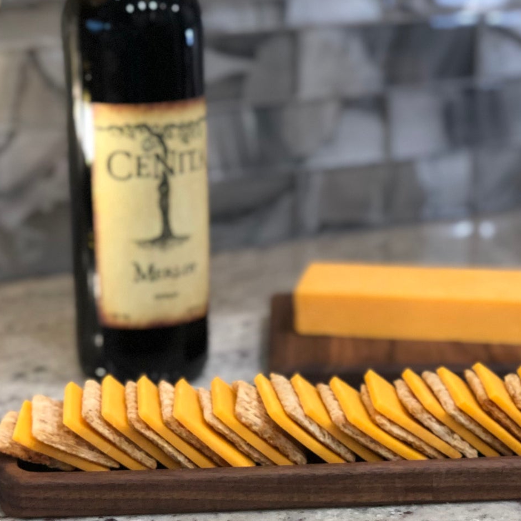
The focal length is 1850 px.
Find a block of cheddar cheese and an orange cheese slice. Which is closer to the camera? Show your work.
Block of cheddar cheese: pixel (426, 304), depth ≈ 102.4 cm
Orange cheese slice: pixel (401, 414), depth ≈ 85.9 cm
Comparison: 85.9 < 102.4
Closer to the camera: orange cheese slice
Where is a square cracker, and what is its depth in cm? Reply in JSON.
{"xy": [462, 414], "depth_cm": 86.4}
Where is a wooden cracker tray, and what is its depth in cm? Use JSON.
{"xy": [198, 484], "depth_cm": 85.3}
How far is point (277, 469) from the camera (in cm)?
85.5
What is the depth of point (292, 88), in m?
1.31
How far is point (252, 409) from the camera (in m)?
0.86
